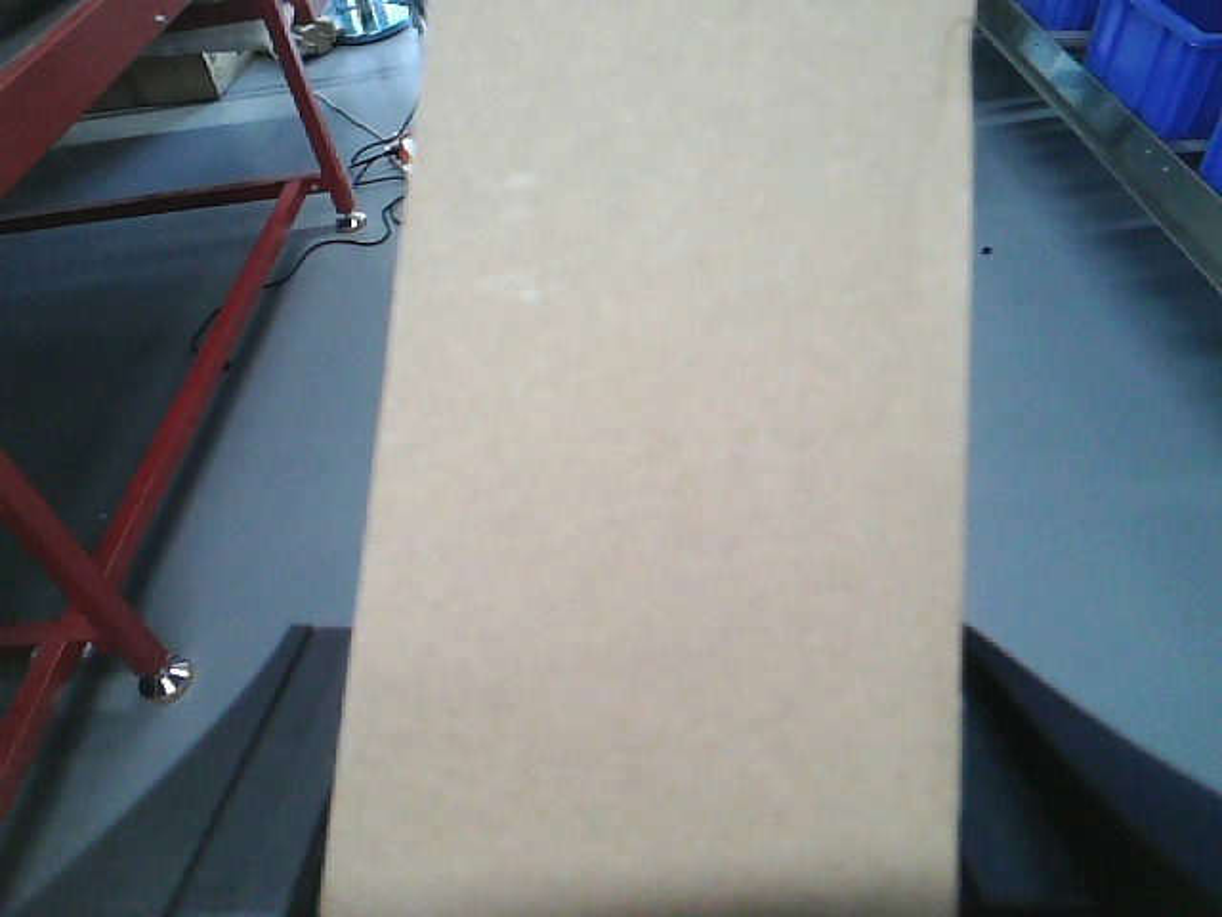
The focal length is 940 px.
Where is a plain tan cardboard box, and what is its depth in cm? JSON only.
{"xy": [655, 682], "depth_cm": 7.6}
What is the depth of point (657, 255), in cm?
8.0
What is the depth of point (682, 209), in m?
0.08
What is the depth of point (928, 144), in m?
0.08
